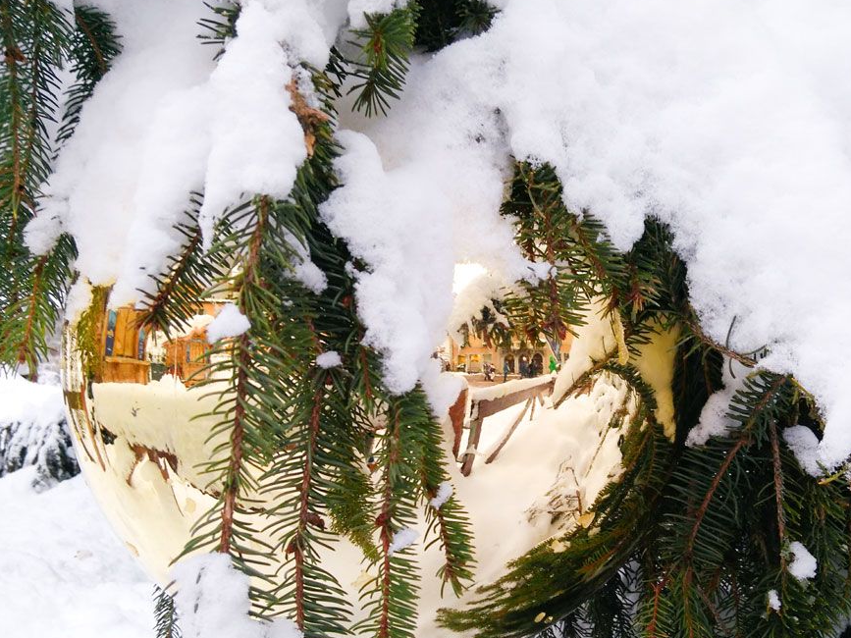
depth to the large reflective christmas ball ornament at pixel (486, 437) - 37cm
